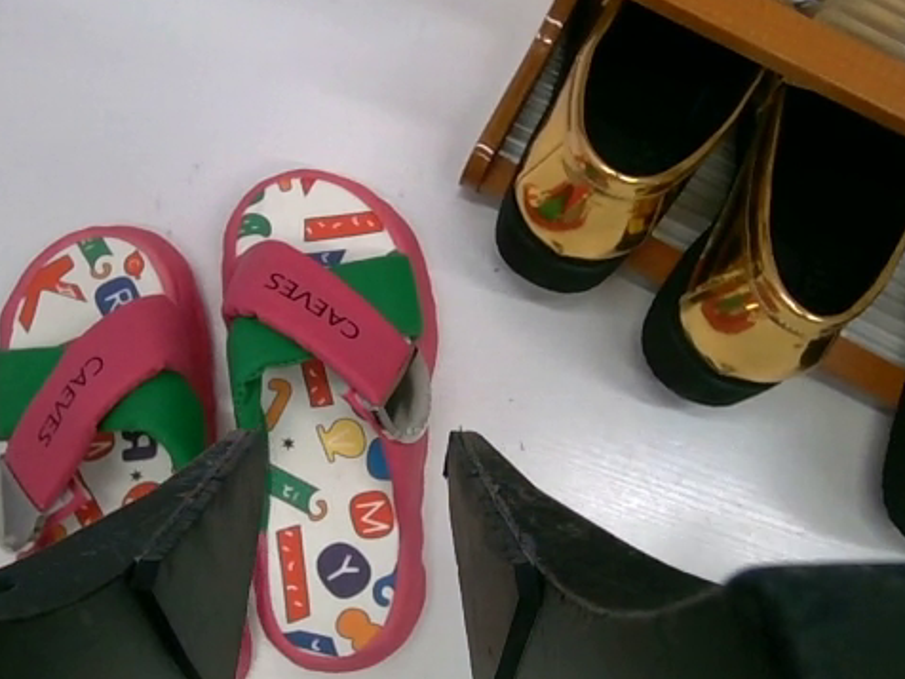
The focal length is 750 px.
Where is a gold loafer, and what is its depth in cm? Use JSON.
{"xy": [651, 96], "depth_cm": 32.8}
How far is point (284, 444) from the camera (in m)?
0.368
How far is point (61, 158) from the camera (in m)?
0.427
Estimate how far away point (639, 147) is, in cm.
31.0
